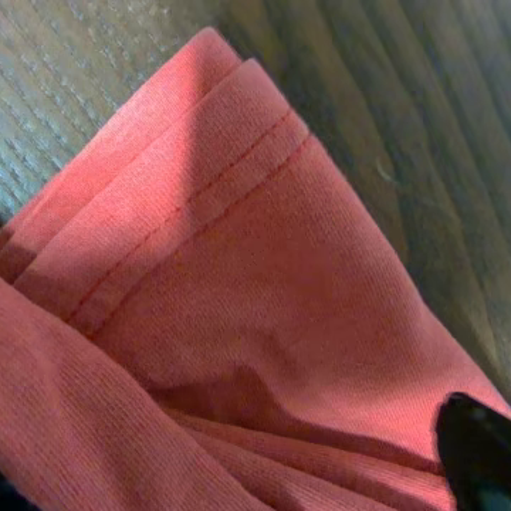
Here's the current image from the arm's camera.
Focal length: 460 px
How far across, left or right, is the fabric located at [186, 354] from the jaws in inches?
Left: 0.5 in.

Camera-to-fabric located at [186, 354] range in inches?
4.1 in.

